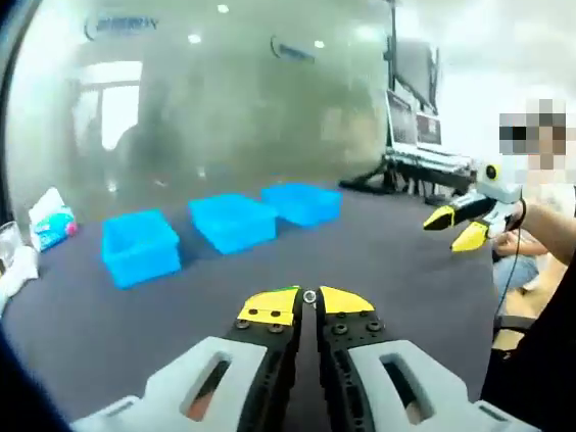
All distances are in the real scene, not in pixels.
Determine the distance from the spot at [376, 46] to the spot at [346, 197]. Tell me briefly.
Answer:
That's roughly 1.114 meters.
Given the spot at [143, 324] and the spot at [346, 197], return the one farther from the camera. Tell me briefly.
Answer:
That would be the spot at [346, 197].
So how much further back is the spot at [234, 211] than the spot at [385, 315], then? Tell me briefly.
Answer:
That's about 0.262 meters.
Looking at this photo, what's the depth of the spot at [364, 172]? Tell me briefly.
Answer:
That's 1.201 meters.
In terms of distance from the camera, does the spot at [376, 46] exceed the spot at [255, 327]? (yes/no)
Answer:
Yes.
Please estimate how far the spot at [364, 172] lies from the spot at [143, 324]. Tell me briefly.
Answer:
That's roughly 1.249 meters.
